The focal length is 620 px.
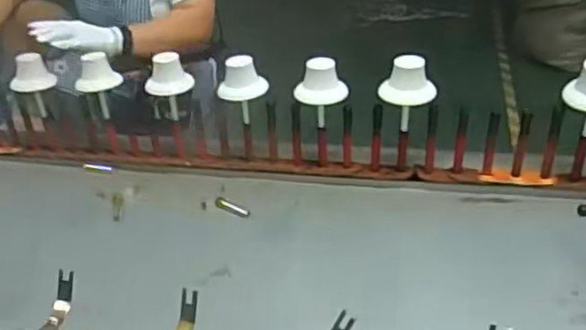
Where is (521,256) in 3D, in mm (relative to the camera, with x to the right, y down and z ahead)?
(384, 157, 1083)

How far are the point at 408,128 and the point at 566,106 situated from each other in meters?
0.261

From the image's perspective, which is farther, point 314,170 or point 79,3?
point 79,3

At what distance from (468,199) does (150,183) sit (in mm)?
621

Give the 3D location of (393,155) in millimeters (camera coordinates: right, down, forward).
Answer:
(189, -17, 1217)

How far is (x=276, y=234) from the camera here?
46.50 inches

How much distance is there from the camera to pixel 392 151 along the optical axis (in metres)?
1.215

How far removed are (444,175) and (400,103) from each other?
0.173 meters

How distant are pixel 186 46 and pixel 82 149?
1.142 ft

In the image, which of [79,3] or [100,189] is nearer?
[100,189]

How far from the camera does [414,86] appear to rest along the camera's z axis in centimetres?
113.2

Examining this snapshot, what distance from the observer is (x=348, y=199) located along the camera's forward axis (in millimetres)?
1224

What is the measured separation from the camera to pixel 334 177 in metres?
1.255

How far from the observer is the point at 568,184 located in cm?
114.7

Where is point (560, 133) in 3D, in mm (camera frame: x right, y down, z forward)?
(458, -52, 1125)

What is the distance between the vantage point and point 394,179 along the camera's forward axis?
1.230 meters

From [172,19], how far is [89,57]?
0.266 m

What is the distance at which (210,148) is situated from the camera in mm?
1354

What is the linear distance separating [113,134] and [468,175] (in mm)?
743

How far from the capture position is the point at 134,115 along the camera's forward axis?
1.347 m
